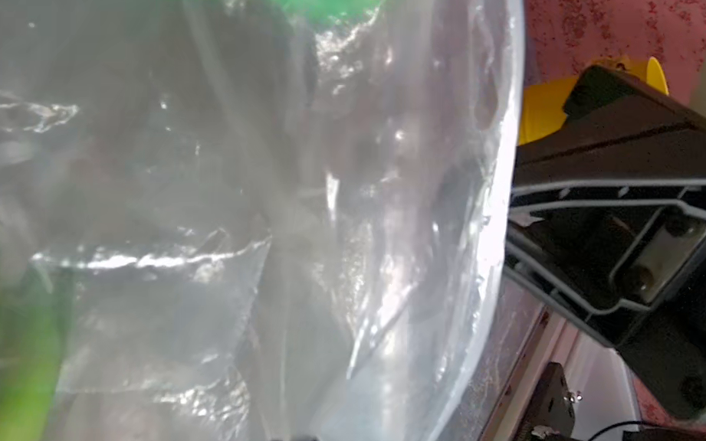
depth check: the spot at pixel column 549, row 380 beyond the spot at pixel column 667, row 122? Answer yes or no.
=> yes
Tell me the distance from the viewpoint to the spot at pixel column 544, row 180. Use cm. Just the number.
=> 14.5
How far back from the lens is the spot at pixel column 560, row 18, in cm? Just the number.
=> 60.7
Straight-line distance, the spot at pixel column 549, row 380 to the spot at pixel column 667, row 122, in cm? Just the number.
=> 41.1
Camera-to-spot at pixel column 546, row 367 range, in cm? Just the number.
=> 54.0
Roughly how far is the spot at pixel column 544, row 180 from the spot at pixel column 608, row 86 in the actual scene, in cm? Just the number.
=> 6.9
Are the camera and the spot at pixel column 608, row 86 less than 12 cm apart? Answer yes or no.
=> no
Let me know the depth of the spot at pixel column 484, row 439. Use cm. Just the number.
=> 45.3
